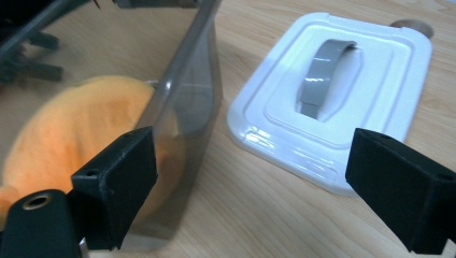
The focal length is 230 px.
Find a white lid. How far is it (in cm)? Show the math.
Pixel: (379, 76)
Edge pixels: (266, 57), (408, 128)
Apparent size = sqrt((408 - 266)**2 + (128 - 57)**2) = 159 px
Physical size ~ 17.8 cm
Depth = focal length * physical size / apparent size = 230 * 17.8 / 159 = 25.7 cm
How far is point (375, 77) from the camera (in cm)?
27.1
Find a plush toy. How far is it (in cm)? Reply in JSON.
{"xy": [94, 112], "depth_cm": 16.4}
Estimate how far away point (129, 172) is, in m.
0.07
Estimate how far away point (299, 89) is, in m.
0.27
